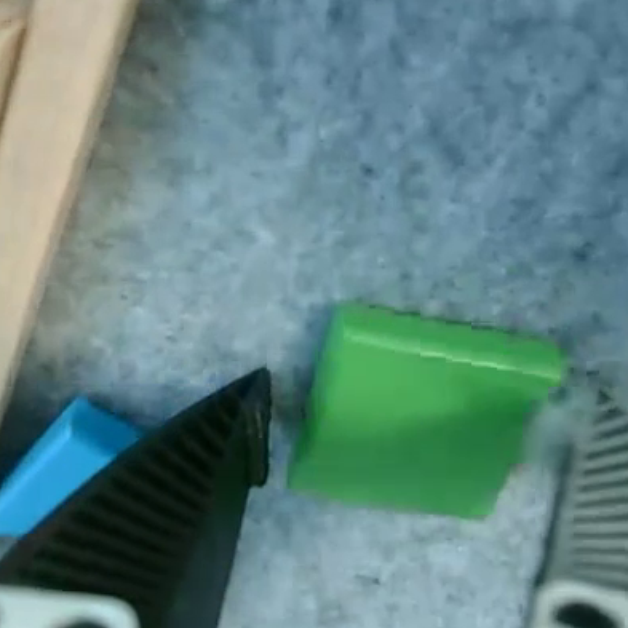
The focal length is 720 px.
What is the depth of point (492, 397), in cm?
10.8
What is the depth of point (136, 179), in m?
0.098
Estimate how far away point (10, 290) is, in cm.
9.7
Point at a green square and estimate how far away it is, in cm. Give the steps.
Position in the image: (422, 403)
Opposite edges: (311, 395), (523, 435)
Span in the image = √((523 - 311)² + (435 - 395)²) = 216 px
Real span ≈ 3.3 cm
Depth = focal length × real span / span in the image = 720 × 3.3 / 216 = 11.0 cm
